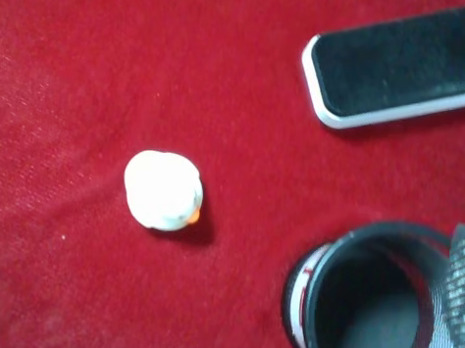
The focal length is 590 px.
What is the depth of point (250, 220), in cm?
37.5
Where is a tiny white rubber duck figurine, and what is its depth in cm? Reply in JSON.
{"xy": [162, 180], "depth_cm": 34.5}
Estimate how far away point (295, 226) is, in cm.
37.4
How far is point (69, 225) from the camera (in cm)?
37.3
